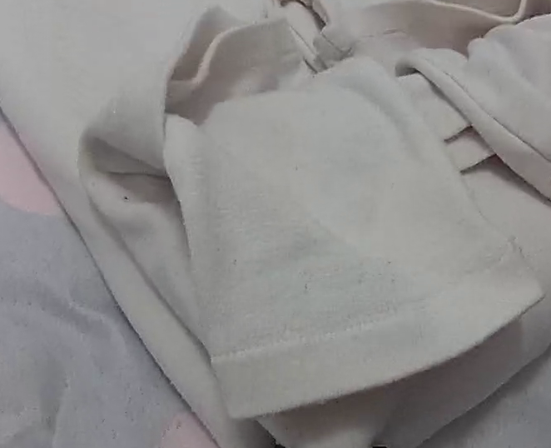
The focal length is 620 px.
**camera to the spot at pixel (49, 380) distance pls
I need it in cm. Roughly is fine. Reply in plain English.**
It's 18 centimeters away.

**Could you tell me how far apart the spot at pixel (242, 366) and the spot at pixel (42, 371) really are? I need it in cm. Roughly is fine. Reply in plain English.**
Just about 8 centimeters.

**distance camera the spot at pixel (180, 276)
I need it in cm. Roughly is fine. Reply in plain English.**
It's roughly 18 centimeters from the lens.

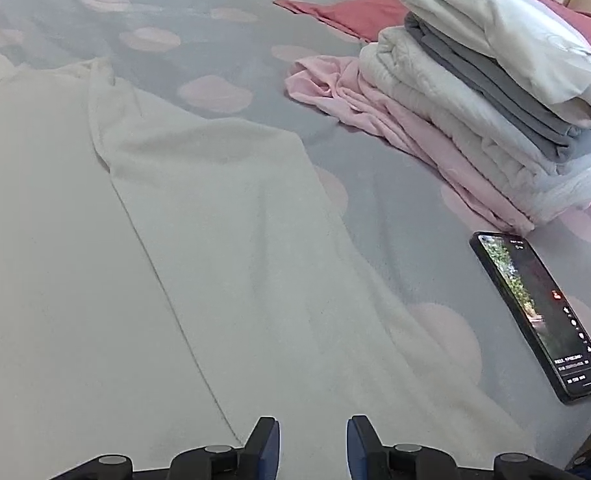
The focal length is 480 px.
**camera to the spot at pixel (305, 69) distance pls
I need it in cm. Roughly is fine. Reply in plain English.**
It's 48 centimeters away.

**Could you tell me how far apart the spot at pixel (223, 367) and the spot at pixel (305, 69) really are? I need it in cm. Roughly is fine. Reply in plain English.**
Just about 35 centimeters.

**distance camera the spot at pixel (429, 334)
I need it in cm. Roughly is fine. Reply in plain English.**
It's roughly 29 centimeters from the lens.

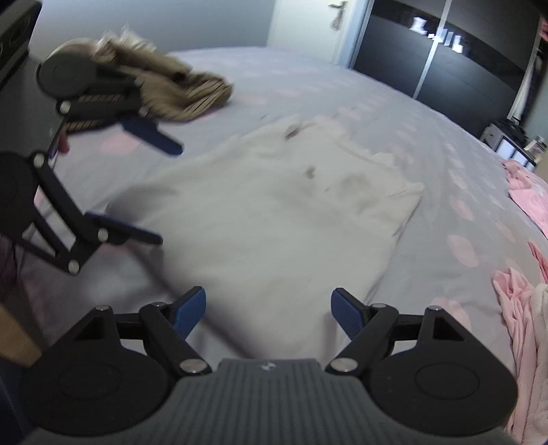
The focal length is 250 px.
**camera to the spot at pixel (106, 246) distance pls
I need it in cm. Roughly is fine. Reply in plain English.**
It's 21 centimeters away.

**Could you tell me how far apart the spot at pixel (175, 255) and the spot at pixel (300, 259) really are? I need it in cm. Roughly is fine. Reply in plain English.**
Just about 10 centimeters.

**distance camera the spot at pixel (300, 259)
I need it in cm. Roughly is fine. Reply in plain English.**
It's roughly 22 centimeters from the lens.

